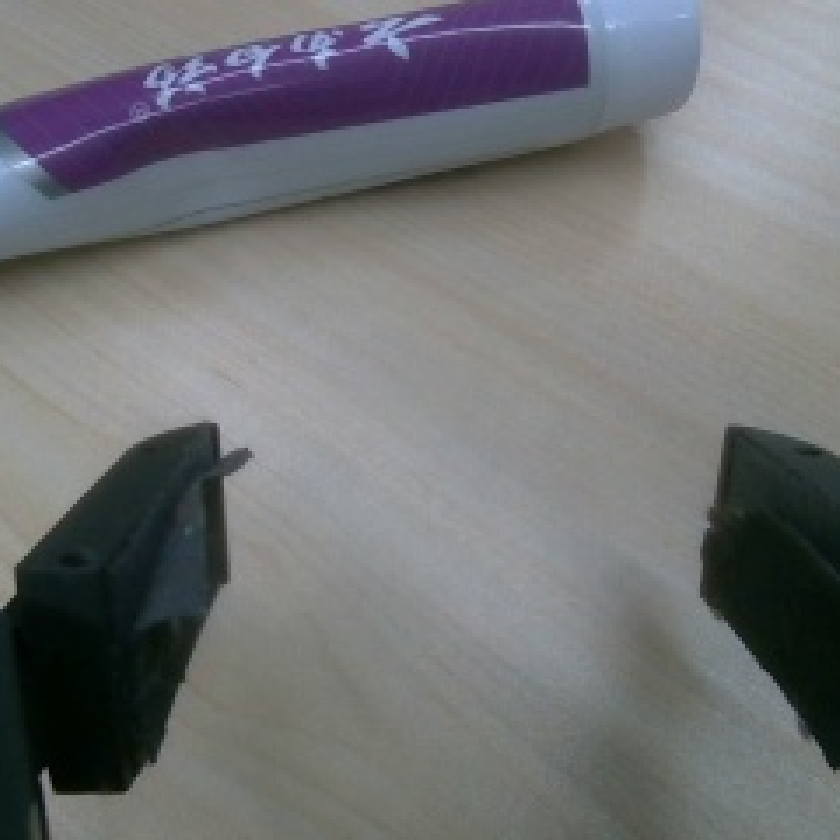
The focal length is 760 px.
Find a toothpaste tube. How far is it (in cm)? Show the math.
Position in the image: (215, 134)
Opposite edges: (154, 63), (188, 224)
Apparent size = √((188 - 154)² + (224 - 63)²) = 165 px
Real size ≈ 2.9 cm
Distance = focal length × real size / apparent size = 760 × 2.9 / 165 = 13.4 cm
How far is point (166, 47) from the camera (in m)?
0.19
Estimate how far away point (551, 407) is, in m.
0.14
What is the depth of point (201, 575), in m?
0.09
